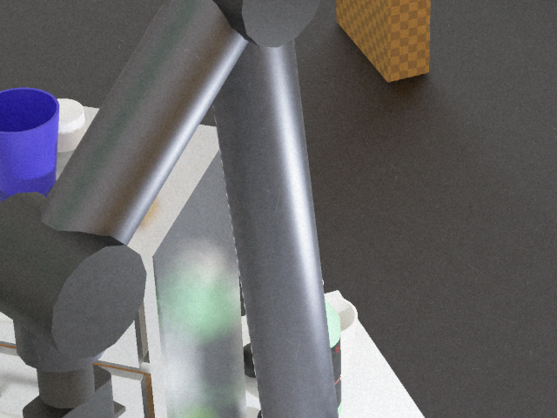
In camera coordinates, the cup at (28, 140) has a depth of 1.78 meters.
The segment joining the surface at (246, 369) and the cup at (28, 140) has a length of 0.56 meters.
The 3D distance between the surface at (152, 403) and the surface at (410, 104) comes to 2.20 meters.
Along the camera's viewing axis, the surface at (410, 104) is 4.00 meters out.
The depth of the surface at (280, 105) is 1.50 meters.
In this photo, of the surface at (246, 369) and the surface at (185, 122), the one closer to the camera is the surface at (185, 122).
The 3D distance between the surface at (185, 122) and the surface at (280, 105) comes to 0.11 meters.
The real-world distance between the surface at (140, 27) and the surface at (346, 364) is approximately 2.20 meters.
